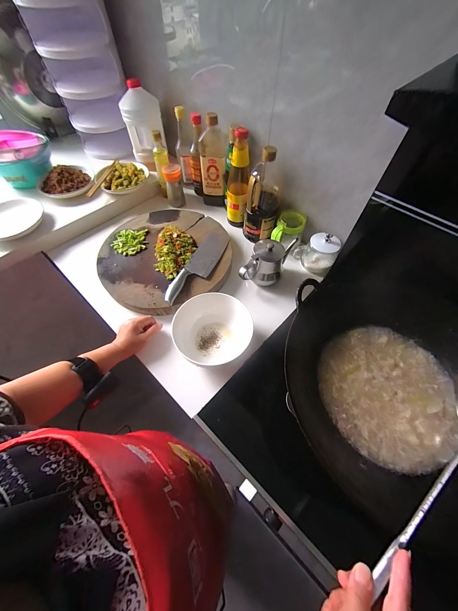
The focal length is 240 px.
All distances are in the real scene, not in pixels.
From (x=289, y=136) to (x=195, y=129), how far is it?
336 mm

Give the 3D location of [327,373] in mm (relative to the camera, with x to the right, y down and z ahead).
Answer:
(188, 130, 450)

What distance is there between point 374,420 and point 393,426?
0.031 m

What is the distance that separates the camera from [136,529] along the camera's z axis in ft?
0.686

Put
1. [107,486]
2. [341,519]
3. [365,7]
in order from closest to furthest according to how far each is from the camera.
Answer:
[107,486], [365,7], [341,519]

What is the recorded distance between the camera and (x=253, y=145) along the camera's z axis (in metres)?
0.737

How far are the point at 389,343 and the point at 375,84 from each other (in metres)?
0.495

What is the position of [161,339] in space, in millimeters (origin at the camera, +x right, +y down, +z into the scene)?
(-168, 84, 585)

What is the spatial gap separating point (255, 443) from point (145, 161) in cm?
104.2

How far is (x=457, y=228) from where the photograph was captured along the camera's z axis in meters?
0.419

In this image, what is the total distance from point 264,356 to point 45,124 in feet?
4.126

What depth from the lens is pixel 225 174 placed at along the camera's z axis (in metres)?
0.762

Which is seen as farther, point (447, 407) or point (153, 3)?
point (153, 3)

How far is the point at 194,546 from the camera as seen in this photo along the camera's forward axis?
30.2 centimetres

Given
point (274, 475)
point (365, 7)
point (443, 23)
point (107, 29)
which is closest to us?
point (443, 23)

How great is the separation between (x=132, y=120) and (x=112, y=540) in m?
1.020

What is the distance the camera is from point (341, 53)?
447 mm

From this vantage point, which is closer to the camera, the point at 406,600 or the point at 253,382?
the point at 406,600

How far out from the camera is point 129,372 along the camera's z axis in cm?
133.1

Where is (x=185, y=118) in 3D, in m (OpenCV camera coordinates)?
(-0.139, -0.604, 0.760)

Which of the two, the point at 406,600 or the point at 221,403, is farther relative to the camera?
the point at 221,403

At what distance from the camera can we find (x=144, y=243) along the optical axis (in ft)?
2.283

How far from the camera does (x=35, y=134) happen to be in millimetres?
792
